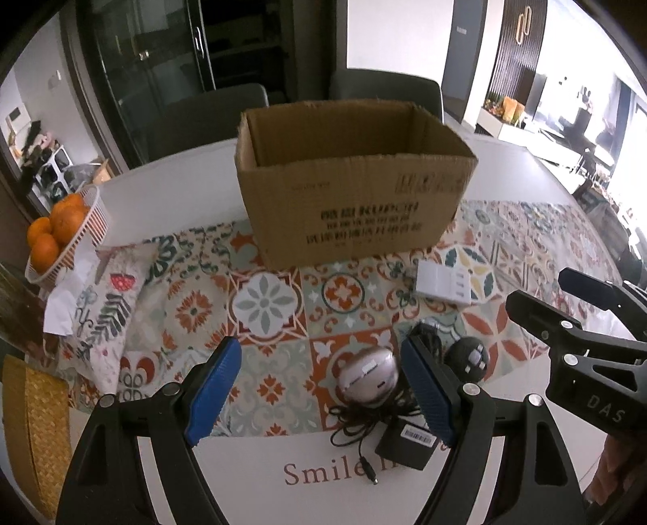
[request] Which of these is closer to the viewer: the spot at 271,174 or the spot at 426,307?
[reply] The spot at 271,174
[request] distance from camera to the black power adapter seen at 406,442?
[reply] About 17.4 centimeters
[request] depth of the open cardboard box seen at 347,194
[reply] About 21.4 centimeters
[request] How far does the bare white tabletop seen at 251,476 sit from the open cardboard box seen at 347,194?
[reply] About 29.3 centimeters
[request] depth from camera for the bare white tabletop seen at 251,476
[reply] About 18.2 centimeters
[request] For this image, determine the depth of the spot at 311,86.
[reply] About 122.6 centimeters
